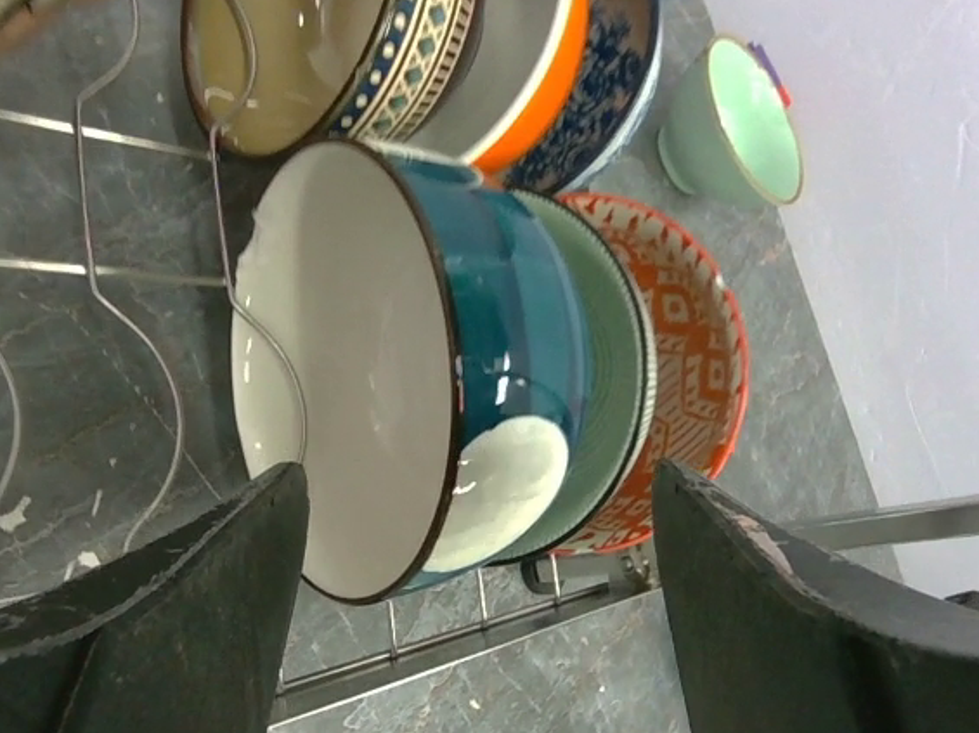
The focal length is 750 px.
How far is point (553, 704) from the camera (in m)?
0.329
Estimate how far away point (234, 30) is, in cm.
24.8
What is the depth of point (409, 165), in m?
0.177
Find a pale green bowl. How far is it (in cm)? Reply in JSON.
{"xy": [718, 134], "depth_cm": 46.3}
